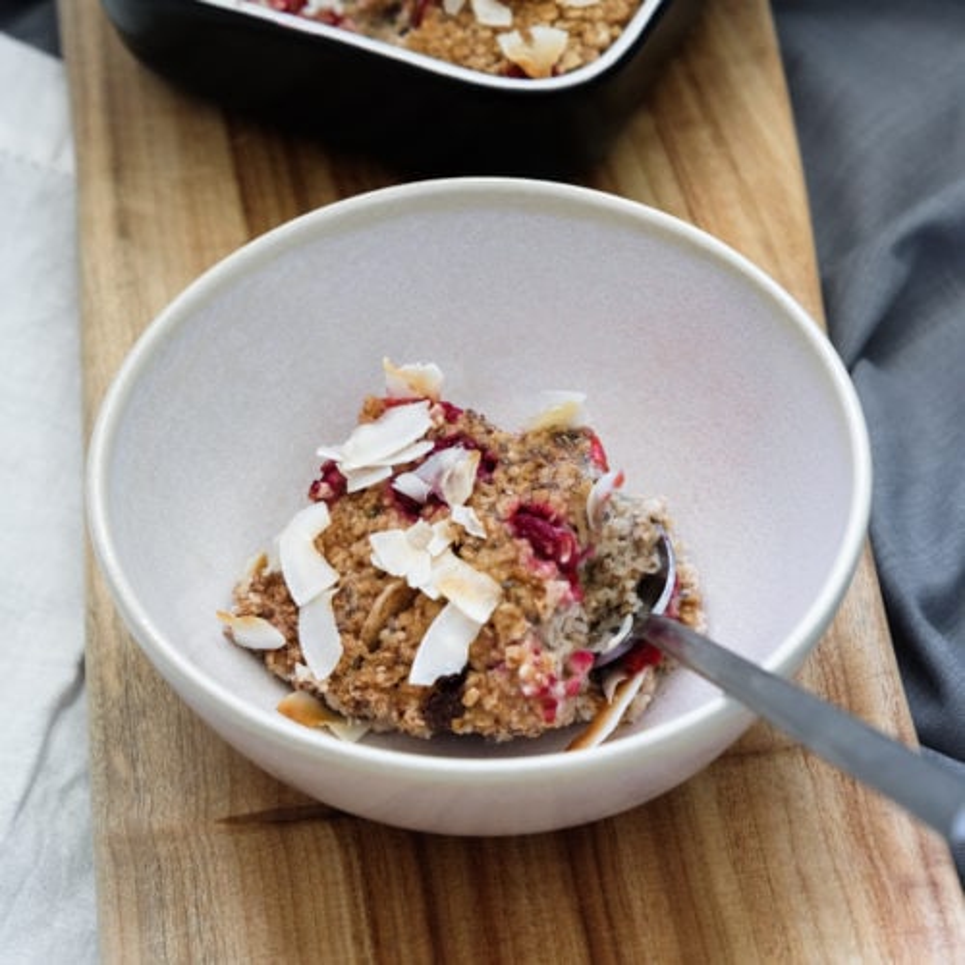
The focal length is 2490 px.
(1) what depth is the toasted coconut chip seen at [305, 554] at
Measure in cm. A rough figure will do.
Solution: Roughly 49 cm
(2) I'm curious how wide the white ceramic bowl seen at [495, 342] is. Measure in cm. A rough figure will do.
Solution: Roughly 16 cm
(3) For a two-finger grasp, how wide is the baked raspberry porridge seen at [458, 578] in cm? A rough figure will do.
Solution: Roughly 9 cm
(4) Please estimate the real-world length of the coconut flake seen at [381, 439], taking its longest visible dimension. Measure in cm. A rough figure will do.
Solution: Roughly 2 cm
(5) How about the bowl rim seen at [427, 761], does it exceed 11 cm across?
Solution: Yes
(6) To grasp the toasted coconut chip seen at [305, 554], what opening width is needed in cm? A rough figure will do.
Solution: Roughly 1 cm
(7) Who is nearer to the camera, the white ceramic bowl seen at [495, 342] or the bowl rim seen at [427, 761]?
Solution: The bowl rim
